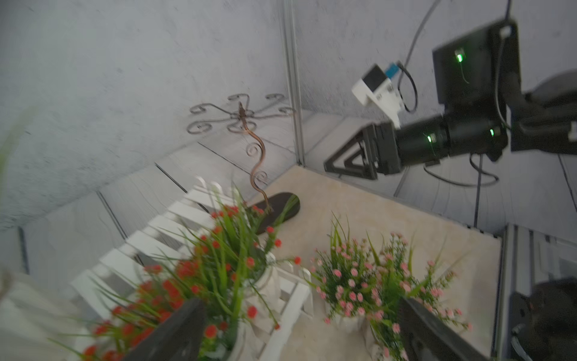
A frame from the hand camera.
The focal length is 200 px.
The distance between the lens and the spot at (290, 301) is 32.2 centimetres.
The depth of the spot at (483, 277) is 46.1 centimetres.
Checking the spot at (377, 45) against the spot at (62, 197), the farther from the camera turns out to be the spot at (377, 45).
Looking through the camera, the spot at (288, 34) is about 63.1 centimetres away.
